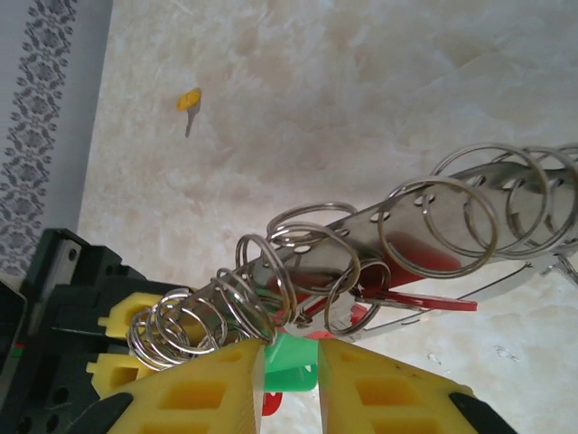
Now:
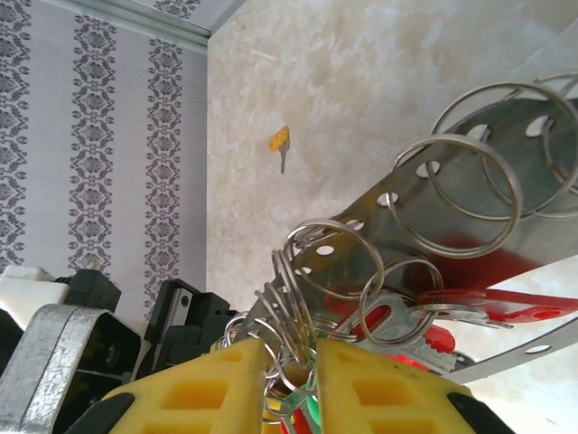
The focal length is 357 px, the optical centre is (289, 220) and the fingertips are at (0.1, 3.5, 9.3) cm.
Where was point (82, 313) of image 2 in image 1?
out of view
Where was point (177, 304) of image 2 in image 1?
[63, 258]
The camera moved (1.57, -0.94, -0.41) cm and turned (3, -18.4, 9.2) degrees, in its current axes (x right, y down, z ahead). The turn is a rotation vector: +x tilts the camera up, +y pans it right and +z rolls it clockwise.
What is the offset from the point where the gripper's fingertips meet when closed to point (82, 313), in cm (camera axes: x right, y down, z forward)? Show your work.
Same point in image 1: out of view, so can't triangulate
Depth: about 12.0 cm
Right of the camera = (x - centre x) * depth / focal length = (82 - 289) * 12.0 / 357 = -7.0 cm
Down from the camera = (y - centre y) * depth / focal length = (313 - 220) * 12.0 / 357 = 3.1 cm
Offset = (right, down, depth) - fingertips = (-7.0, 3.1, 12.0) - (0.1, 3.5, 9.3) = (-7.1, -0.4, 2.7) cm
Between the fingers? no
